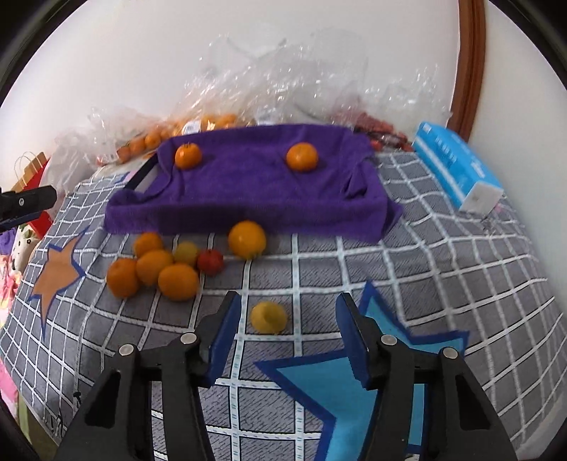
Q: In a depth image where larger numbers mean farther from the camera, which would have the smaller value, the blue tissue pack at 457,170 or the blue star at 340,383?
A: the blue star
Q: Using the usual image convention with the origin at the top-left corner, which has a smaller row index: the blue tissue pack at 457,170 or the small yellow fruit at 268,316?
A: the blue tissue pack
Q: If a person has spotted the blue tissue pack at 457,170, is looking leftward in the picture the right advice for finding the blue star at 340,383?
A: yes
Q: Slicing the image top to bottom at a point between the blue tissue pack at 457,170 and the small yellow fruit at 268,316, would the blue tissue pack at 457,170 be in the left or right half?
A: right
